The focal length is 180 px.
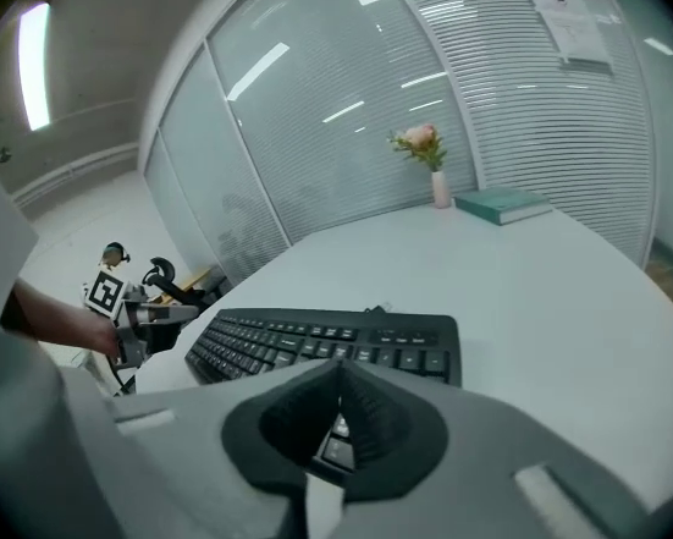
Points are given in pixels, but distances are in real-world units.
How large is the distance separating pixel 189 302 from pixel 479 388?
4.115 ft

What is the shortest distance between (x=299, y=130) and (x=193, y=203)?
1.374m

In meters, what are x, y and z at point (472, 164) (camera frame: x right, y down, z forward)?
(0.536, -0.416, 0.572)

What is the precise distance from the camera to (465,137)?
1.738 ft

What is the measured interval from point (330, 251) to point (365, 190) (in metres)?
0.411

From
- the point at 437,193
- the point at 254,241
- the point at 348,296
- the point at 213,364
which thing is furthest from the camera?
the point at 254,241

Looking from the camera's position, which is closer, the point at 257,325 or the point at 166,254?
the point at 257,325

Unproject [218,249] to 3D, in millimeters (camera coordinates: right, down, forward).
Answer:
(-1175, -194, 1647)

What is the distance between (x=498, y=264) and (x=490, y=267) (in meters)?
0.016

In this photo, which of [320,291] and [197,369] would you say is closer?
[197,369]

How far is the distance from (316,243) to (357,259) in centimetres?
34.0

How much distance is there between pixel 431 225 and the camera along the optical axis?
49.0cm

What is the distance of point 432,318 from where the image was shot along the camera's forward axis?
0.483 feet

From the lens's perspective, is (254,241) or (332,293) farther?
(254,241)

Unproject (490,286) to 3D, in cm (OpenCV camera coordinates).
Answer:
(21.7, 2.4, 21.5)

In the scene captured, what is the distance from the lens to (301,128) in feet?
2.543

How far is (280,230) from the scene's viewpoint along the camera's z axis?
1176 mm

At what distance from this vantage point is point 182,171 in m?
1.316

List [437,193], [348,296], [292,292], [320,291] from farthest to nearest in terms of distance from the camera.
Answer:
[437,193] > [292,292] > [320,291] > [348,296]

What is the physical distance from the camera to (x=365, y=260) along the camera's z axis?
440 mm

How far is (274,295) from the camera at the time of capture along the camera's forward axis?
0.454m

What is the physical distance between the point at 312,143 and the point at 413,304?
0.896 meters

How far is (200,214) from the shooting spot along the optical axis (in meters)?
1.491
